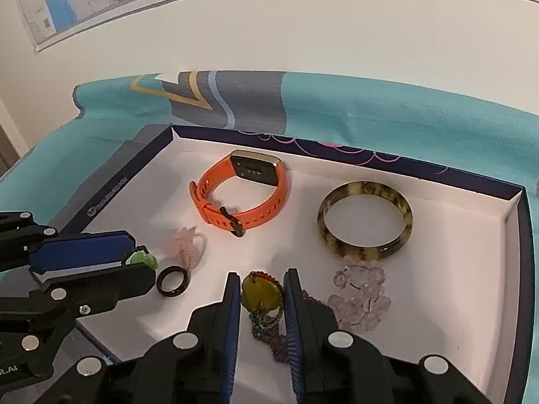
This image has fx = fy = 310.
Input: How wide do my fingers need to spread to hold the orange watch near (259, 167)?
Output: 6.7 cm
